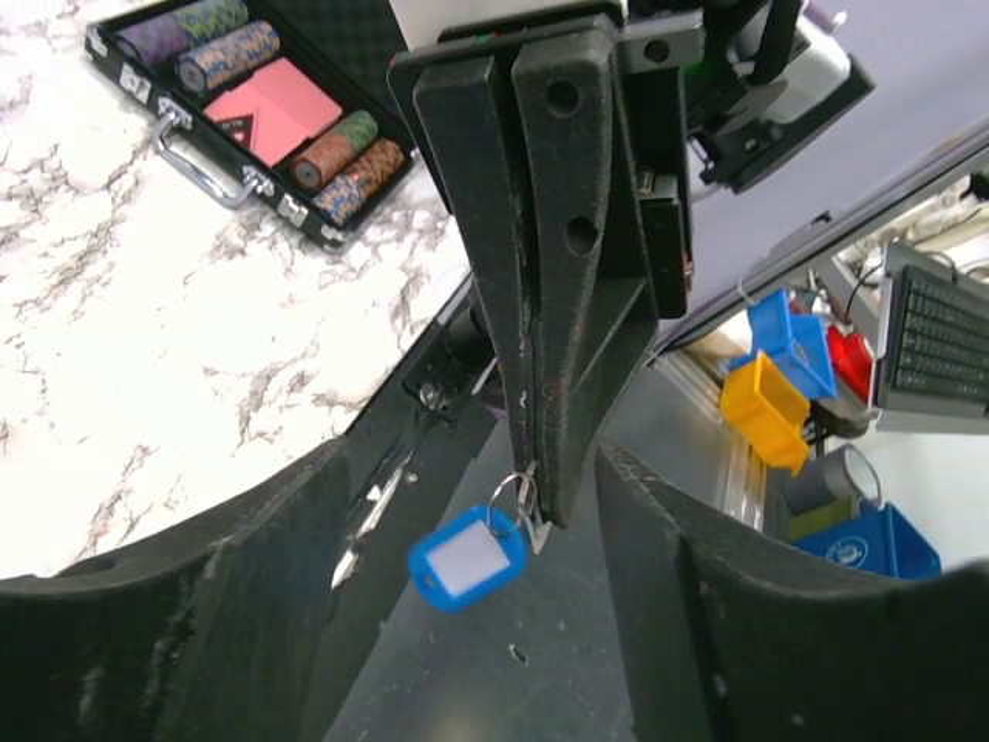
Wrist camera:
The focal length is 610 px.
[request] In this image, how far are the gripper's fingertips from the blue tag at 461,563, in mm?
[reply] Something like 33 mm.
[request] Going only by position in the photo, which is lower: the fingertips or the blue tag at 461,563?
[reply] The blue tag at 461,563 is lower in the photo.
